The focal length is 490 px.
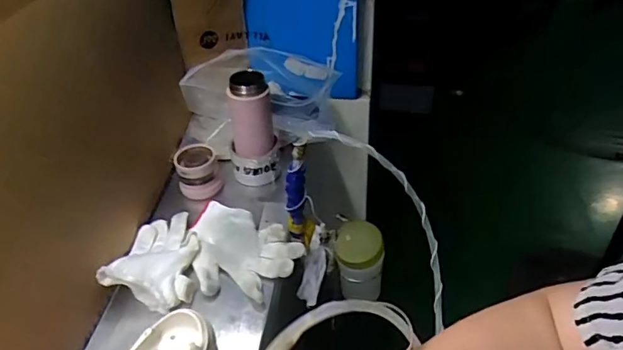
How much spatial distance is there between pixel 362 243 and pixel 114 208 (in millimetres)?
363

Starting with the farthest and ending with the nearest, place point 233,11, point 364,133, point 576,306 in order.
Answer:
point 364,133, point 233,11, point 576,306

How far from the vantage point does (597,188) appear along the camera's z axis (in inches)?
88.45

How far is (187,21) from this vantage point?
2.787ft

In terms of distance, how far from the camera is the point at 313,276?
2.435ft

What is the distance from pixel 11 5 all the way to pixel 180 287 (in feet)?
1.220

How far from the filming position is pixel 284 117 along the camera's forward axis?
85.6 centimetres

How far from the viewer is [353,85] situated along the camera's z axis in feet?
3.277

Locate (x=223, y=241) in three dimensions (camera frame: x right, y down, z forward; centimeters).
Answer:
(-12.8, 9.6, 71.8)

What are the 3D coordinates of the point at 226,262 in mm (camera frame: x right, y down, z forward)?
(-118, 122, 688)

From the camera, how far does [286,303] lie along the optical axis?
2.644 feet

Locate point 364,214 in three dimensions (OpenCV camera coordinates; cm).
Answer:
(13.2, 9.8, 122.9)

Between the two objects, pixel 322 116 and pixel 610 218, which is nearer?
pixel 322 116

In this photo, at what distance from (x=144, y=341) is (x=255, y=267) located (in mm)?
177

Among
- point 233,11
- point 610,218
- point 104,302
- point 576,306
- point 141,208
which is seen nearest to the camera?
point 576,306

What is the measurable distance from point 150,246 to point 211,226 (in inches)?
3.52

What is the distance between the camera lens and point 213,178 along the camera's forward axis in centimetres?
80.0

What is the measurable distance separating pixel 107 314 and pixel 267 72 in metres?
0.504

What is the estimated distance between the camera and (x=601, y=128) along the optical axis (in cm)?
130.5

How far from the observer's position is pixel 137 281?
2.036 feet

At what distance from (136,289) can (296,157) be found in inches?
10.69

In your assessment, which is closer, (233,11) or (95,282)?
(95,282)

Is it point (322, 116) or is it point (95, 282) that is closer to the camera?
point (95, 282)
